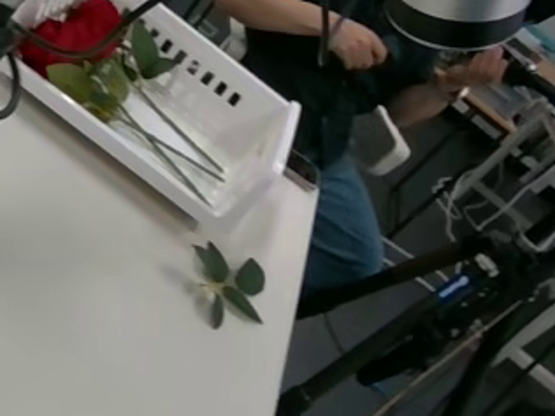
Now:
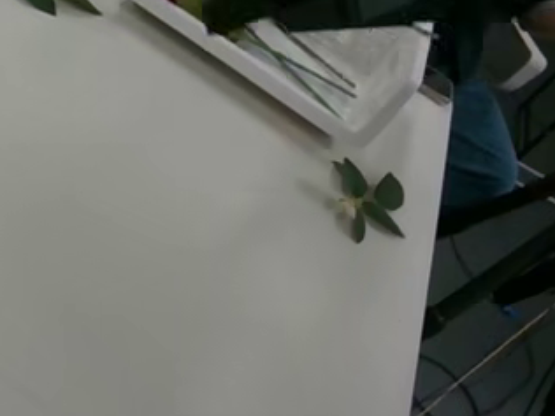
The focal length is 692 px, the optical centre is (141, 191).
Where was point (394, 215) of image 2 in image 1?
[253, 300]
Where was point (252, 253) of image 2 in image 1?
[105, 339]
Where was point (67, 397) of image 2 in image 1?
out of view
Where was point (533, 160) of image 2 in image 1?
[402, 241]
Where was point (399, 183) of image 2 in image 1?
[261, 268]
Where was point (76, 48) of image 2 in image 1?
out of view
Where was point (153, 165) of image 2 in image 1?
[10, 245]
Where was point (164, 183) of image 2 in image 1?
[19, 264]
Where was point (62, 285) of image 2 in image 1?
out of view
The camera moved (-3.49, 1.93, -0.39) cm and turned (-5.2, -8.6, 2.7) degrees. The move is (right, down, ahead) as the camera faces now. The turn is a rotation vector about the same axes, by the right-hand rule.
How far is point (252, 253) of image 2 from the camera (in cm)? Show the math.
Same point in image 1: (105, 339)
Lens distortion: small
Without the rotation = (105, 339) rotated by (5.2, 8.6, -2.7) degrees = (214, 274)
Parallax in x = 214 − 252 = -38 px
Pixels from centre = 214 − 141 = 73 px
Depth = (focal length × move right − pixels from centre × move ahead) ÷ parallax = (692 × (-3.49) − 73 × (-0.39)) ÷ (-38) = (-2415.08 − (-28.47)) ÷ (-38) = -2386.61 ÷ (-38) = 62.8 cm
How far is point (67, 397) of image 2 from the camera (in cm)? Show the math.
Same point in image 1: out of view, so can't triangulate
Estimated depth ≈ 45.7 cm
